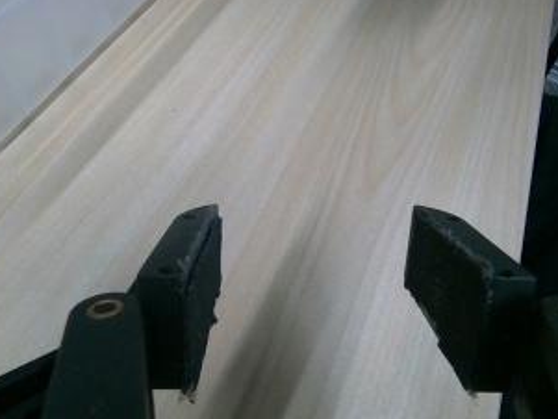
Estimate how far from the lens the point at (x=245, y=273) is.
roughly 14.8 centimetres
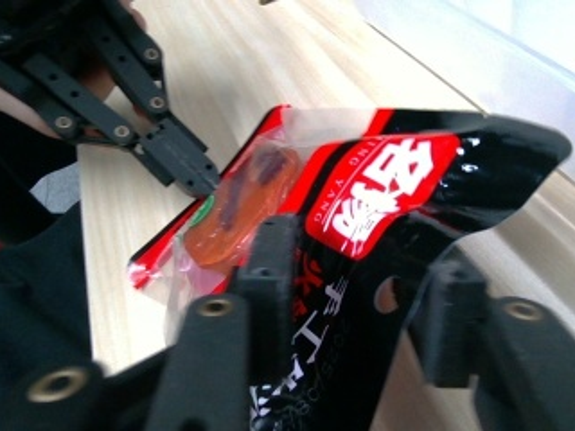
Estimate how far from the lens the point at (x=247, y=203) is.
roughly 14.7 centimetres
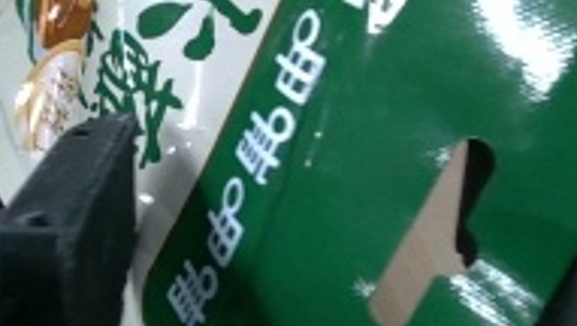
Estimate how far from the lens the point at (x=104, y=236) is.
roughly 8.0 centimetres
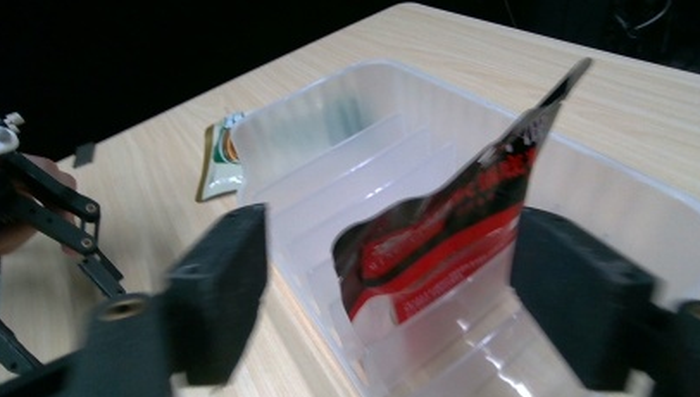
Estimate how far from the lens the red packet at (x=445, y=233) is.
roughly 15.0 centimetres
